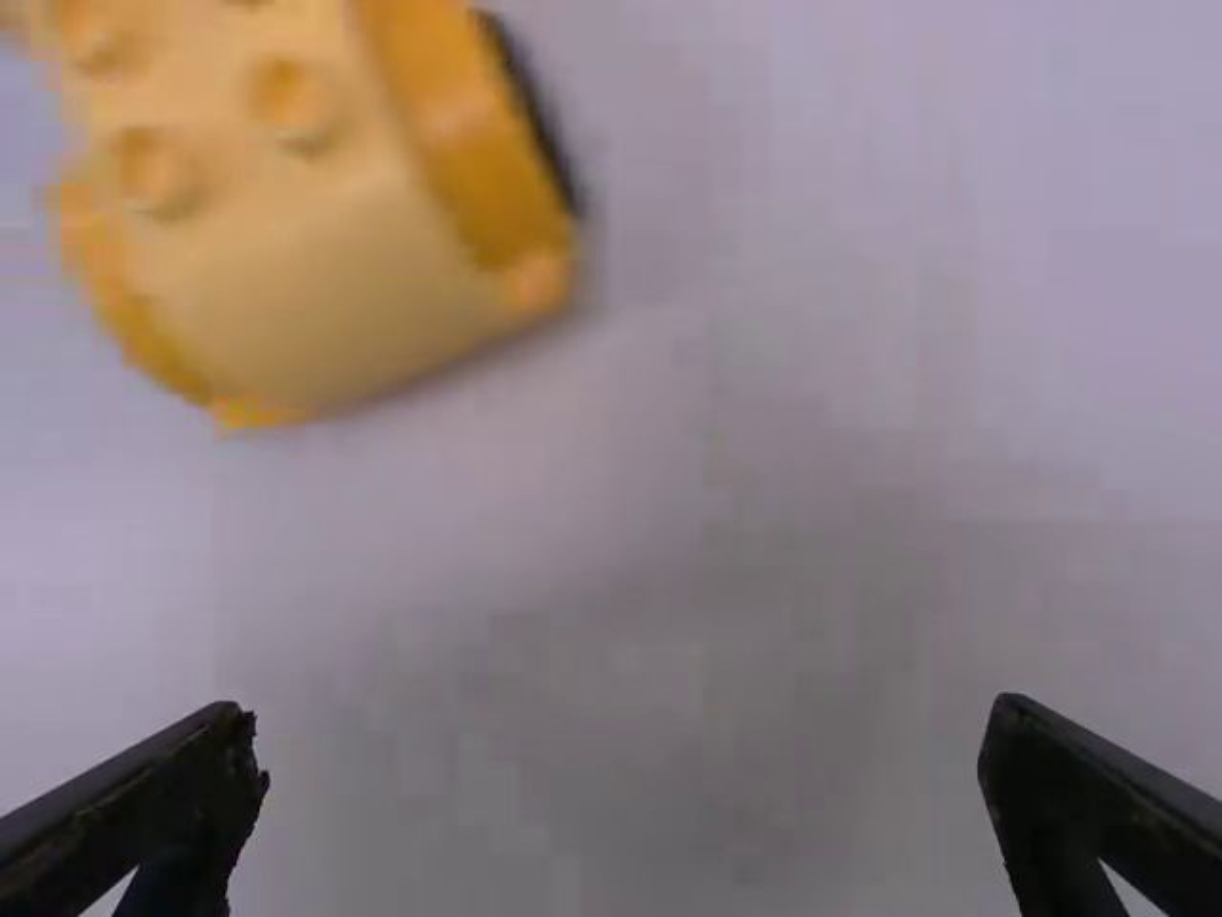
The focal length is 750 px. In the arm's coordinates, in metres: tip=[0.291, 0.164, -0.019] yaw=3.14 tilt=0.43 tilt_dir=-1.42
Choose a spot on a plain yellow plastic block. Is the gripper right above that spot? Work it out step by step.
Plain yellow plastic block: at (312, 205)
Spot straight below the gripper: (628, 688)
Gap right in the picture ≈ -0.029 m
Gap up in the picture ≈ 0.062 m
Picture right, in the arm's axes = (cos(yaw), sin(yaw)) = (cos(3.14), sin(3.14)) = (-1.000, 0.002)
Picture up, in the arm's axes = (-sin(yaw), cos(yaw)) = (-0.002, -1.000)
Move = gap right × picture right + gap up × picture up = -0.029 × (-1.000, 0.002) + 0.062 × (-0.002, -1.000) = (0.029, -0.062) m
Target = tip + move = (0.291, 0.164) + (0.029, -0.062) = (0.320, 0.102) m
Distance to move = √(0.029² + (-0.062)²) = 0.068 m
Lined up (within 0.02 m)? 0.068 ≥ 0.02, so no
